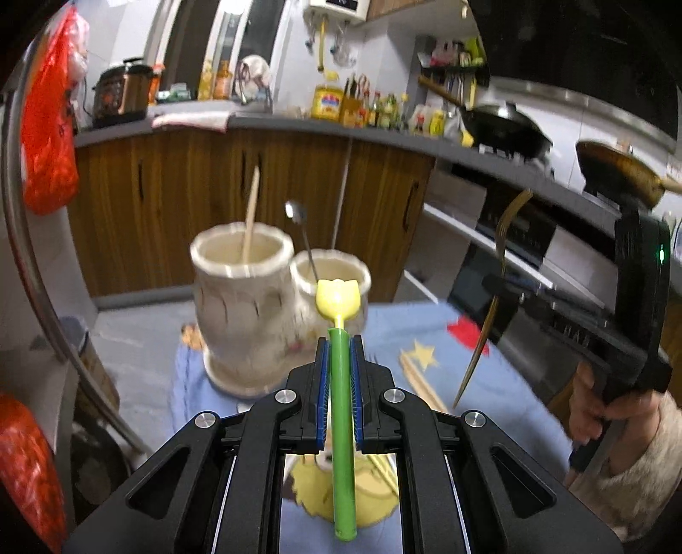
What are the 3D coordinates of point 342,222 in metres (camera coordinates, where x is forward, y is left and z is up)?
(1.173, -0.004, 0.267)

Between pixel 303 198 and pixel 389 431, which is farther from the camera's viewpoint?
pixel 303 198

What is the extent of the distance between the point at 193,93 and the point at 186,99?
5.5cm

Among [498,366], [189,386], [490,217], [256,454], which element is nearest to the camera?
[256,454]

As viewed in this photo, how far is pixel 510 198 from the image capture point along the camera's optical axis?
0.479 metres

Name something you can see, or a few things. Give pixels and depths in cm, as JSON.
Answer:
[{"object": "holder", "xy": [239, 298], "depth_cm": 18.1}, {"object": "green-handled spoon", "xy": [341, 409], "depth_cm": 9.6}, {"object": "chopstick", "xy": [252, 212], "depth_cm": 22.7}]

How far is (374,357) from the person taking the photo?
0.323m

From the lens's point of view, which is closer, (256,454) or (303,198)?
(256,454)

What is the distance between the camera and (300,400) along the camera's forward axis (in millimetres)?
79

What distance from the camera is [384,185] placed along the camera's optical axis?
34.18 inches

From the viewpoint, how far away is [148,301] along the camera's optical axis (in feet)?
3.186

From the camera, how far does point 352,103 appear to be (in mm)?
1220

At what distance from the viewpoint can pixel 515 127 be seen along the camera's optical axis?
57.0 cm

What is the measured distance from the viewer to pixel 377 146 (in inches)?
34.05

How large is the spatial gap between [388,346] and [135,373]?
3.005ft

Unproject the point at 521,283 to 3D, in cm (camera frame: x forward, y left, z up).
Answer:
(17.2, -14.2, -0.1)

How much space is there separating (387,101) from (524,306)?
144.4cm

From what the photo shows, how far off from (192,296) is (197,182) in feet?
1.734
